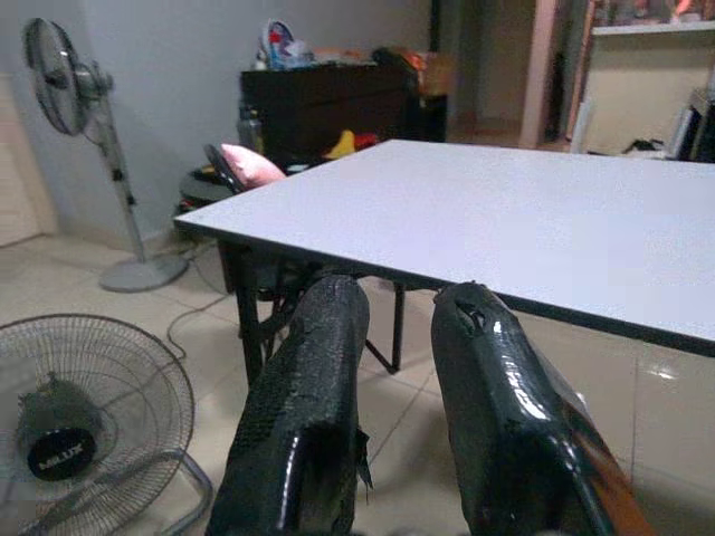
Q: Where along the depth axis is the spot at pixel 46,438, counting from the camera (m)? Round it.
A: Roughly 0.69 meters.
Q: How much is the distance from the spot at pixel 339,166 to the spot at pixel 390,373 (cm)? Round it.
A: Roughly 65 centimeters.
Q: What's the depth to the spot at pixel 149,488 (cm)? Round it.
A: Roughly 82 centimeters.
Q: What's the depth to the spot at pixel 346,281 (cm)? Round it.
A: Roughly 9 centimeters.
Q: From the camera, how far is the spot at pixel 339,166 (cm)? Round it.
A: Roughly 93 centimeters.
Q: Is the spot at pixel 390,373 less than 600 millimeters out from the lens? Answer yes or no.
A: No.
